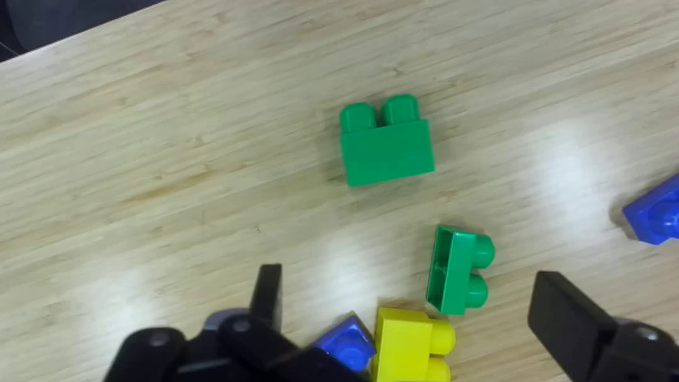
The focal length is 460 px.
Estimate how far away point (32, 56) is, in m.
0.345
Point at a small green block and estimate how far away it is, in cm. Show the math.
Pixel: (387, 151)
Edges: (342, 147), (429, 130)
Size in the image = sqrt((429 - 342)^2 + (147 - 130)^2) = 89 px
Actual size: about 6.3 cm
Depth = focal length * actual size / size in the image = 460 * 6.3 / 89 = 32.6 cm
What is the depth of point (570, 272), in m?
0.374
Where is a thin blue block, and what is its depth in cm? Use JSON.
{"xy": [666, 212], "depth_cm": 33.1}
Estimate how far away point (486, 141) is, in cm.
35.7
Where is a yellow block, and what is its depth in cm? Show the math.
Pixel: (412, 337)
Edges: (376, 347), (446, 354)
Size in the image = sqrt((446 - 376)^2 + (354 - 347)^2) = 70 px
Actual size: about 5.7 cm
Depth = focal length * actual size / size in the image = 460 * 5.7 / 70 = 37.5 cm
